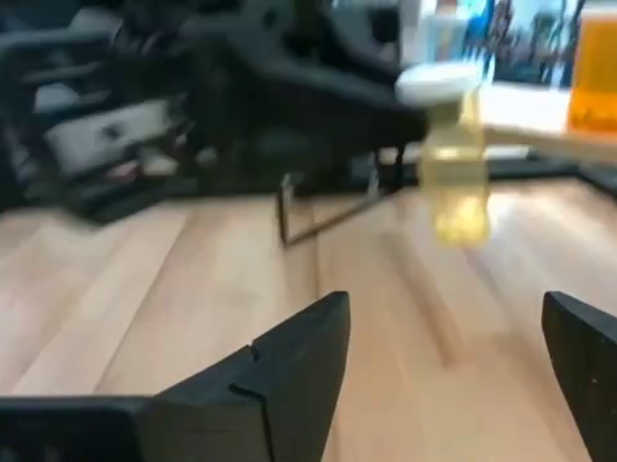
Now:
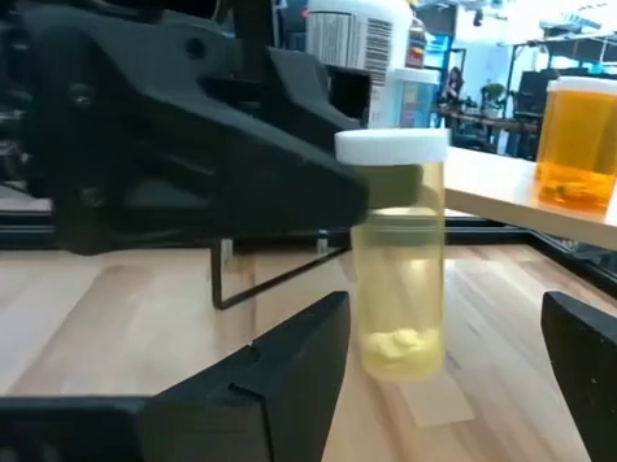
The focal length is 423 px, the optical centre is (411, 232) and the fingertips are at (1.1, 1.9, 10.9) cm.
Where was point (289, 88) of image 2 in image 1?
[346, 43]
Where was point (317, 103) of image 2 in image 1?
[370, 53]
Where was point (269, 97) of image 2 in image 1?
[327, 47]
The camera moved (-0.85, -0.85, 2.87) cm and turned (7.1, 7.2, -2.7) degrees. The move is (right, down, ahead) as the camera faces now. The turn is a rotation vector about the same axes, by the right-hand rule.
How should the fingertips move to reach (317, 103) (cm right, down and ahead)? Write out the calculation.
In image 1: (370, 53)
Lens distortion: small
Corrected for the turn = (370, 53) rotated by (-7.1, -7.2, 2.7) degrees = (326, 106)
Disparity in x = 326 − 317 = 9 px, too small to triangulate
Depth ≈ 14.8 cm
Right of the camera = (x − centre x) × depth ÷ focal length = (317 − 411) × 14.8 ÷ 423 = -3.3 cm
Down from the camera = (y − centre y) × depth ÷ focal length = (103 − 232) × 14.8 ÷ 423 = -4.5 cm
From the fingertips = (right, down, depth) − fingertips = (-3.3, -4.5, 14.8) − (1.1, 1.9, 10.9) = (-4.4, -6.4, 3.9) cm
Would the fingertips close on that exact spot? no
